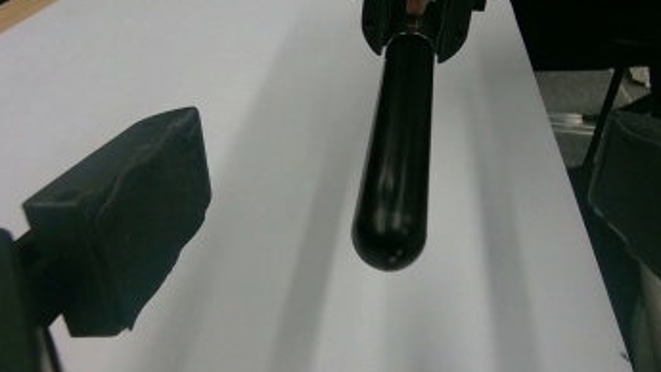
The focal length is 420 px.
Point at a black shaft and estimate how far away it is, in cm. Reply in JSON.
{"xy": [393, 194], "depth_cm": 9.6}
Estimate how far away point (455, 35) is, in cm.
14.7
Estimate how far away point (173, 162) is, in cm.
7.8
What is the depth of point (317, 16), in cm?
44.3
